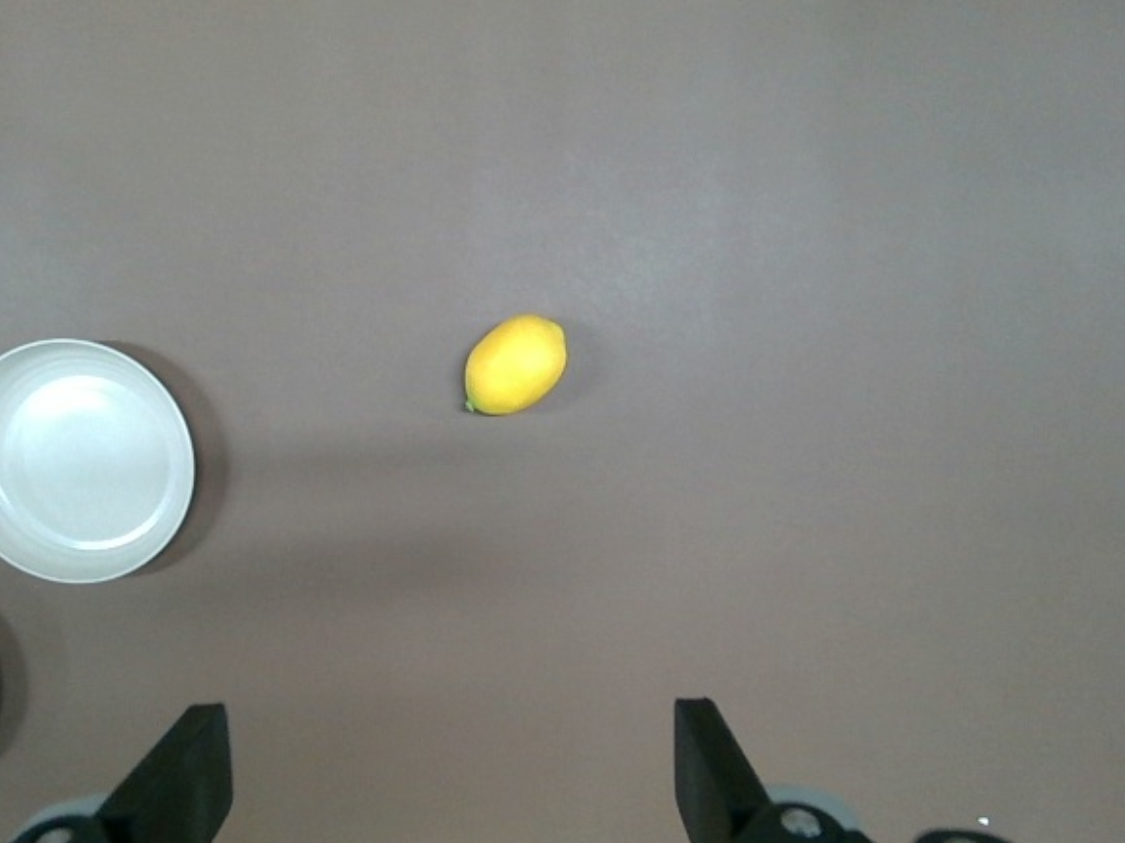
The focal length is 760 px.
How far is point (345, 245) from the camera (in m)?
0.597
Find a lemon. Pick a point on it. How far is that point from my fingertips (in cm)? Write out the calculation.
Where the fingertips would meet: at (453, 710), depth ~ 16.4 cm
Lemon: at (513, 368), depth ~ 55.4 cm
Forward = object depth - fingertip depth = 55.4 - 16.4 = 39.0 cm
Right of the fingertips ~ 1.8 cm
Down from the fingertips ~ -10.8 cm
Total distance = sqrt(forward**2 + right**2 + down**2) = sqrt(39.0**2 + 1.8**2 + (-10.8)**2) = 40.5 cm
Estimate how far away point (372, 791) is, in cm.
64.9
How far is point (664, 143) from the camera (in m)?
0.585
